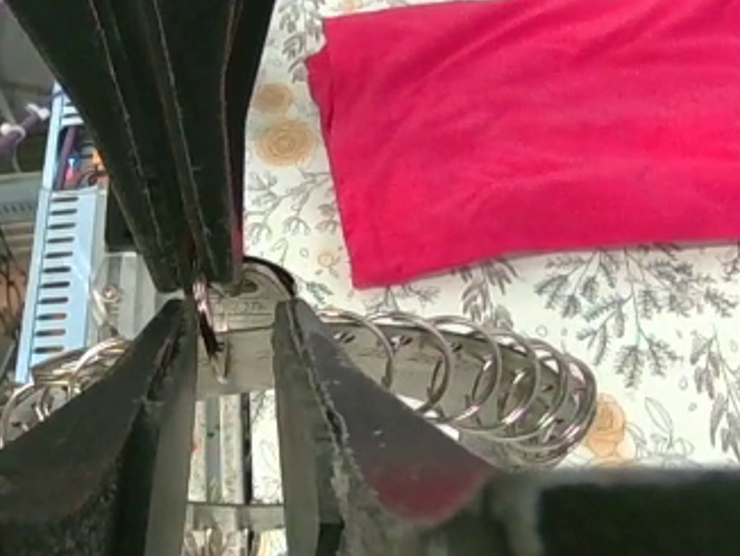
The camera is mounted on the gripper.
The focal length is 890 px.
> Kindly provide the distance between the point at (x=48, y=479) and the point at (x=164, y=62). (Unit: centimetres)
~7.0 cm
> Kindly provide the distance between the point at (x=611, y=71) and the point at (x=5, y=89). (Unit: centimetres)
~42.3 cm
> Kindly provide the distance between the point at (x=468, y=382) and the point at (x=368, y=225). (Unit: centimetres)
~34.7 cm
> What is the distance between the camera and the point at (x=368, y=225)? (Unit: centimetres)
~52.9 cm
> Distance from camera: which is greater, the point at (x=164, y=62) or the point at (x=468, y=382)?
the point at (x=468, y=382)
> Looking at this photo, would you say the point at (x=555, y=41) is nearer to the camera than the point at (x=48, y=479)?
no
